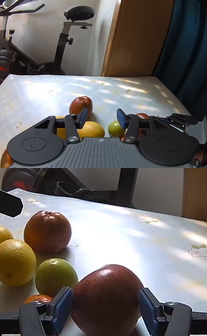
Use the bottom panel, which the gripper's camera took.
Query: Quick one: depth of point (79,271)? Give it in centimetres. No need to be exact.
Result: It's about 28 cm away.
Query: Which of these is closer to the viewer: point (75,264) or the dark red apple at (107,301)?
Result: The dark red apple at (107,301) is in front.
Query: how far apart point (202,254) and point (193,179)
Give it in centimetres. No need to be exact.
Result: The distance is about 18 cm.
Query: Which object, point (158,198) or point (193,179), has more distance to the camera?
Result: That would be point (158,198).
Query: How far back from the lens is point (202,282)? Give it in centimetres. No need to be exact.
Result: About 24 cm.
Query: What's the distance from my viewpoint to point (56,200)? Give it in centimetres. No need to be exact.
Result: Point (56,200) sits about 53 cm away.
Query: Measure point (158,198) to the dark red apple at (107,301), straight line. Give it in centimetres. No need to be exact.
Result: They're about 103 cm apart.
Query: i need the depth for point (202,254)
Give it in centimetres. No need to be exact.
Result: Looks like 29 cm.
